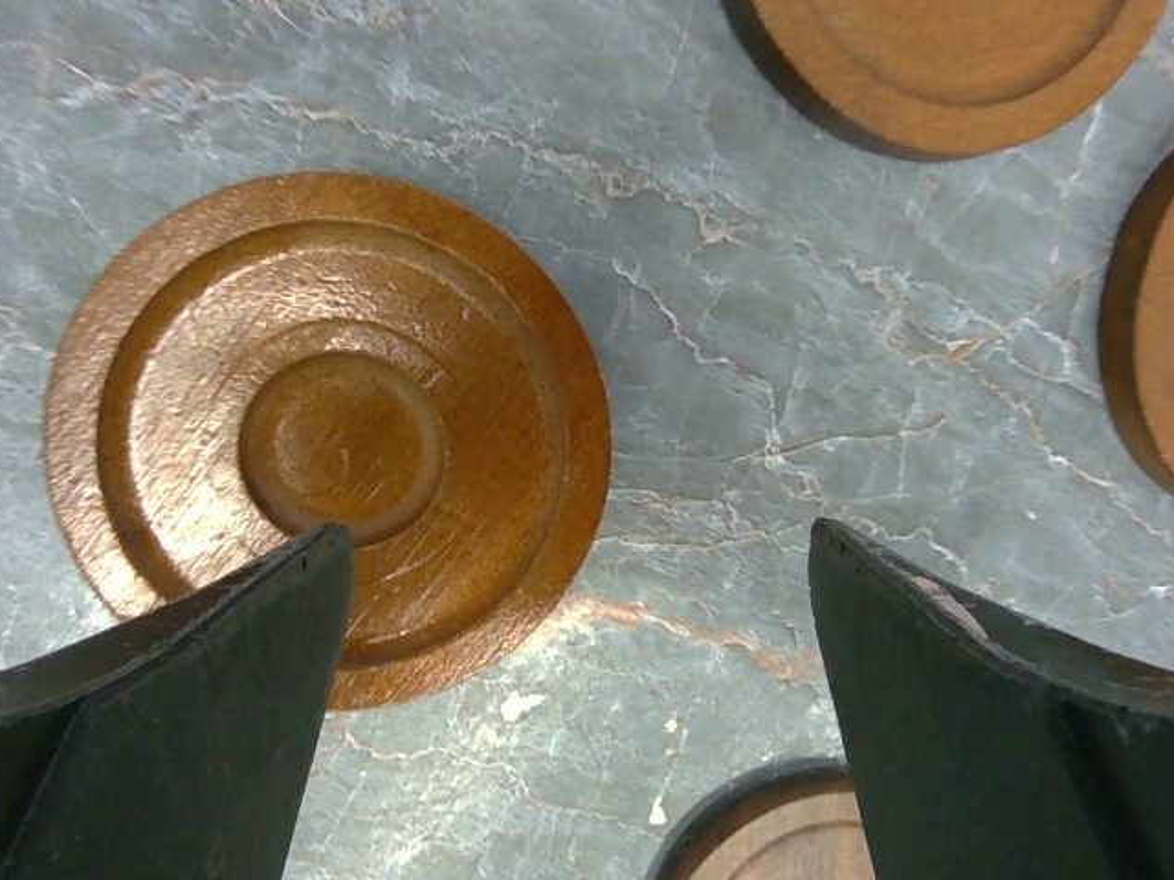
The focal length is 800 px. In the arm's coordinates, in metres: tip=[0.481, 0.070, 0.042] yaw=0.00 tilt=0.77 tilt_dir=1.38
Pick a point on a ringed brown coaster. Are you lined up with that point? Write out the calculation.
Ringed brown coaster: at (329, 362)
Spot straight below the gripper: (558, 515)
Offset right in the picture ≈ -0.046 m
Offset up in the picture ≈ 0.034 m
Picture right, in the arm's axes = (cos(yaw), sin(yaw)) = (cos(0.00), sin(0.00)) = (1.000, 0.000)
Picture up, in the arm's axes = (-sin(yaw), cos(yaw)) = (0.000, 1.000)
Move = offset right * picture right + offset up * picture up = -0.046 * (1.000, 0.000) + 0.034 * (0.000, 1.000) = (-0.046, 0.034) m
Goal = tip + move = (0.481, 0.070) + (-0.046, 0.034) = (0.435, 0.104) m
Length of the move = sqrt((-0.046)^2 + 0.034^2) = 0.057 m
Lined up (within 0.02 m)? 0.057 >= 0.02, so no
